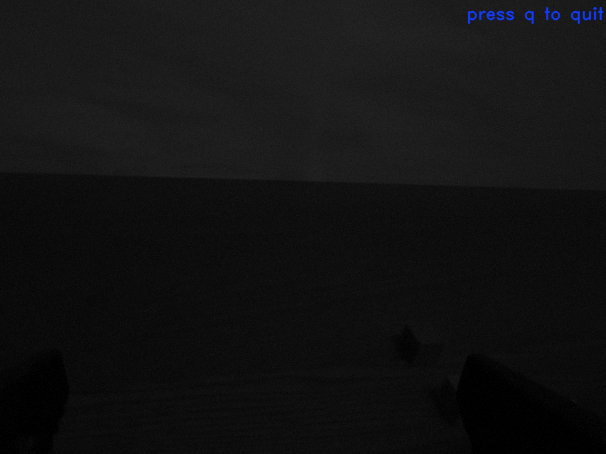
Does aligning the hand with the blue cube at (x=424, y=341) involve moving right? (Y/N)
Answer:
Y
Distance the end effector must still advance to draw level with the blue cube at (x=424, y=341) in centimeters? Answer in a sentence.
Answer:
Only counting the approach direction, the blue cube at (x=424, y=341) is forward of the fingertip plane by 20.1 centimetres.
